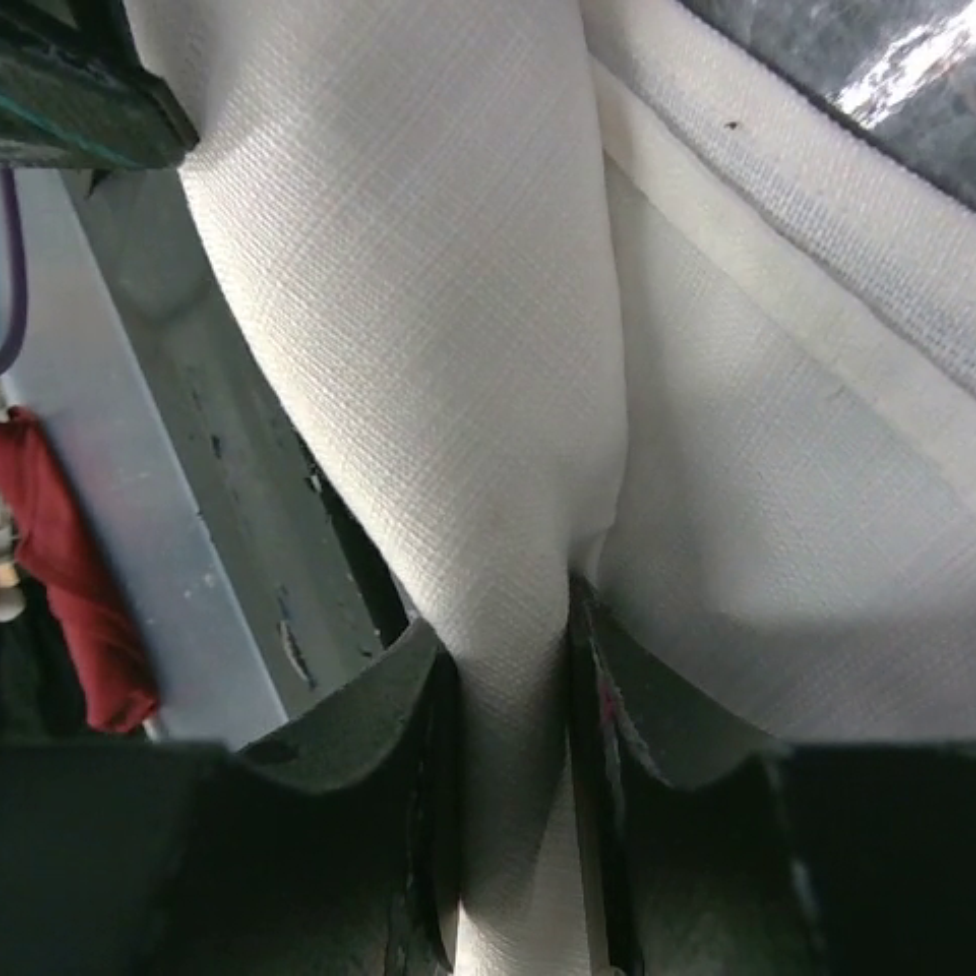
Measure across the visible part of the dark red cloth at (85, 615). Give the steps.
Actual size: about 24.6 cm
Edges: (1, 424), (135, 727)
Size in the image = sqrt((135 - 1)^2 + (727 - 424)^2) = 331 px
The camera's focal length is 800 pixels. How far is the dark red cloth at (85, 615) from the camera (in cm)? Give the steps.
Distance = focal length * actual size / size in the image = 800 * 24.6 / 331 = 59.5 cm
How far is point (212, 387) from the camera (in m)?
0.270
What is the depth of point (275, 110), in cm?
9.7
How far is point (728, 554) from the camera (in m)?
0.123
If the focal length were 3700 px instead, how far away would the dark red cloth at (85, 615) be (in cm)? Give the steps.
Distance = focal length * actual size / size in the image = 3700 * 24.6 / 331 = 275.0 cm
